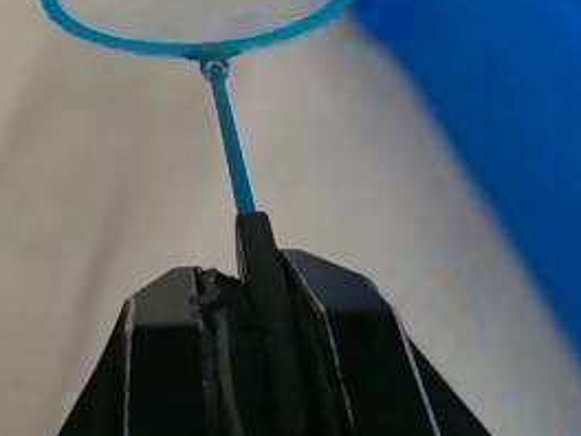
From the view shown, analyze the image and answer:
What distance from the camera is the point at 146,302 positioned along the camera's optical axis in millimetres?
79

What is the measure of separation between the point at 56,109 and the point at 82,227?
0.147 ft

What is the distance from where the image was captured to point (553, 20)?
0.20m

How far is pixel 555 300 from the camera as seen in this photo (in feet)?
0.80

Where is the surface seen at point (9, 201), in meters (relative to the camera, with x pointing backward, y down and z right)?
(-0.245, -0.005, -0.082)

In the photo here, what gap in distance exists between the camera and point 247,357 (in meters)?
0.07

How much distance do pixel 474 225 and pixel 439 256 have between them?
0.02 meters

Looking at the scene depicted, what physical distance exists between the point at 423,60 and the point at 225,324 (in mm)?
208

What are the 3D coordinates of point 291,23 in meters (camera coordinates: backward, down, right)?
(-0.191, -0.043, 0.000)

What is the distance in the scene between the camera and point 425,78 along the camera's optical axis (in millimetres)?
273

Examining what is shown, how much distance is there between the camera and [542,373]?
0.24 meters

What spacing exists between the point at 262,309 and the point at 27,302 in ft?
0.54

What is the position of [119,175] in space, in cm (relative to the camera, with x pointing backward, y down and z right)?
(-25.2, -1.3, -5.0)

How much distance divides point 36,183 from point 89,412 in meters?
0.19

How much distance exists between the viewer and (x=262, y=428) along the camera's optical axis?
6.8 centimetres

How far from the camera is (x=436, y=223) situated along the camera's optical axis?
26.5 cm

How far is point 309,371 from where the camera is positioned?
71mm
